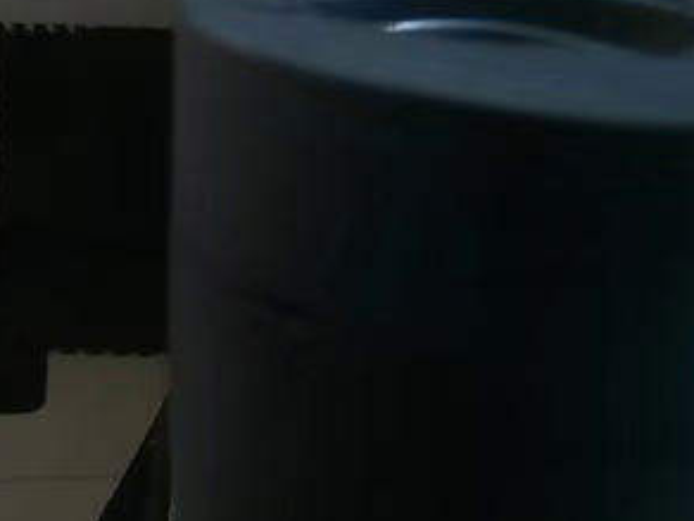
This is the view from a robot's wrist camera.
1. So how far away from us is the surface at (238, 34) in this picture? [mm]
The camera is 70 mm from the surface at (238, 34).
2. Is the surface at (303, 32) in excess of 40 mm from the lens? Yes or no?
Yes
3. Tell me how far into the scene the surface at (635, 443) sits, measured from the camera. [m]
Approximately 0.072 m.
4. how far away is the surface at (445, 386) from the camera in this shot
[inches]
Maybe 2.8 in.
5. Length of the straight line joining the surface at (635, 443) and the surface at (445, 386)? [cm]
It comes to 1.4 cm.
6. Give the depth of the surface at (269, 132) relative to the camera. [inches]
Depth: 2.7 in.
